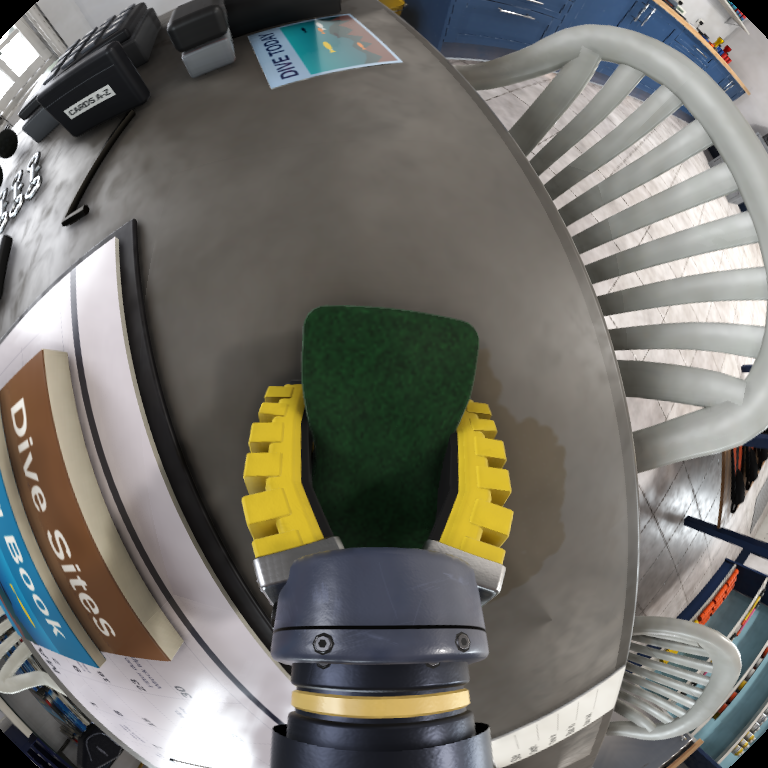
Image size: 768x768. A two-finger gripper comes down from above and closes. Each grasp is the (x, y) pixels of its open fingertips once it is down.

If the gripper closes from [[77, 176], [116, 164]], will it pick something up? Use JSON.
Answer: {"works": true}

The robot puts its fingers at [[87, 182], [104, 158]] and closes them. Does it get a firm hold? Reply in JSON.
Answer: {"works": false, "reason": "too_narrow"}

